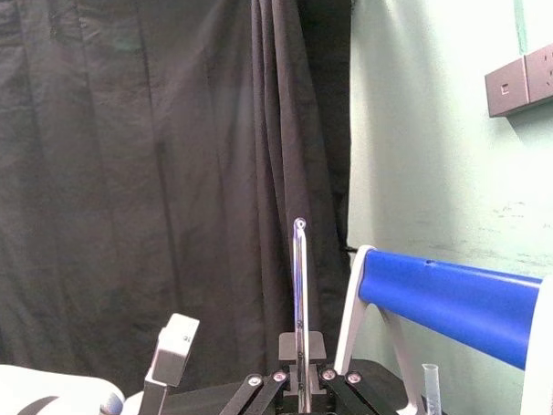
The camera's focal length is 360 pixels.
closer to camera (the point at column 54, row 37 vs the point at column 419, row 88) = The point at column 419, row 88.
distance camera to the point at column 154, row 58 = 118 centimetres.
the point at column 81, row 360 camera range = 116 centimetres.
